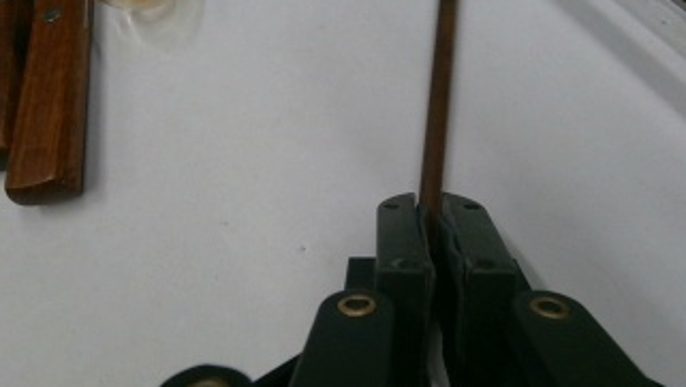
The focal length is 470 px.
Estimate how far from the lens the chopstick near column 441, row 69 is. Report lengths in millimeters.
Approximately 133 mm.
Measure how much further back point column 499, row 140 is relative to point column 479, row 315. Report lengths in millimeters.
Approximately 52 mm.
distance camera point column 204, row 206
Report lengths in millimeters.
Approximately 124 mm.
